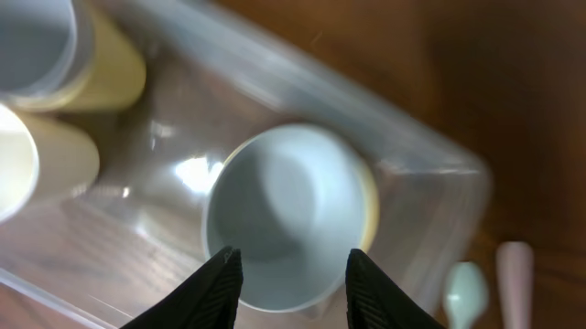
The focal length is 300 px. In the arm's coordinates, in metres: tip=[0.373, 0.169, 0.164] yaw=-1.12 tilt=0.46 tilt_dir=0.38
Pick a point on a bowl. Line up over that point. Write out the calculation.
Bowl: at (291, 209)
Going straight down, the gripper lands at: (284, 208)
Gap right in the picture ≈ 0.006 m
Gap up in the picture ≈ -0.001 m
Picture right, in the arm's axes = (cos(yaw), sin(yaw)) = (cos(-1.12), sin(-1.12)) = (0.436, -0.900)
Picture up, in the arm's axes = (-sin(yaw), cos(yaw)) = (0.900, 0.436)
Move = gap right · picture right + gap up · picture up = 0.006 · (0.436, -0.900) + (-0.001) · (0.900, 0.436) = (0.002, -0.006) m
Target = tip + move = (0.373, 0.169) + (0.002, -0.006) = (0.375, 0.163) m
Distance to move = √(0.002² + (-0.006)²) = 0.006 m
Lined up to begin with (within 0.02 m)? 0.006 < 0.02, so yes
